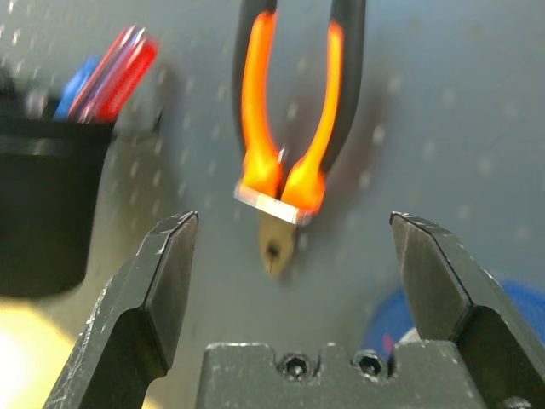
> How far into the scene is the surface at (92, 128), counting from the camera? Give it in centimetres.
18.1 cm
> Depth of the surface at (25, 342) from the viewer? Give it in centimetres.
40.3 cm
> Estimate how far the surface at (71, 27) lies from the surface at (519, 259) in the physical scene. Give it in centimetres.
33.9 cm
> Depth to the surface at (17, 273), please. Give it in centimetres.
19.7 cm
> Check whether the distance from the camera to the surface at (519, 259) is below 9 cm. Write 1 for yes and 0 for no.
0
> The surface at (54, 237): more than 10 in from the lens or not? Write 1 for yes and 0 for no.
0
